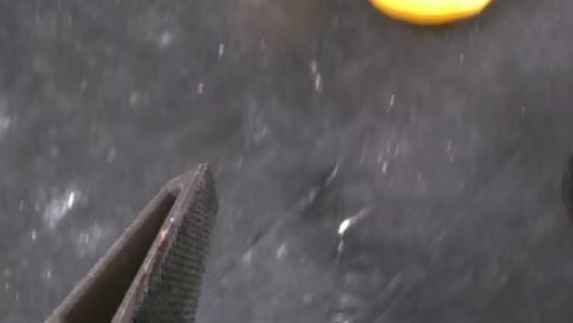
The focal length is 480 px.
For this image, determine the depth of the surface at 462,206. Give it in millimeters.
About 193 mm from the camera.
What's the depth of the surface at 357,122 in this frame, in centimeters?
The camera is 19 cm from the surface at 357,122.
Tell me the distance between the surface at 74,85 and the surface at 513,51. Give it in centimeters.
About 17 cm apart.
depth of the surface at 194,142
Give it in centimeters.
Close to 19 cm.
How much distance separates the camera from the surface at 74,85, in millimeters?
183 mm from the camera.
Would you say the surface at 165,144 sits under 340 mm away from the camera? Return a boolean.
True
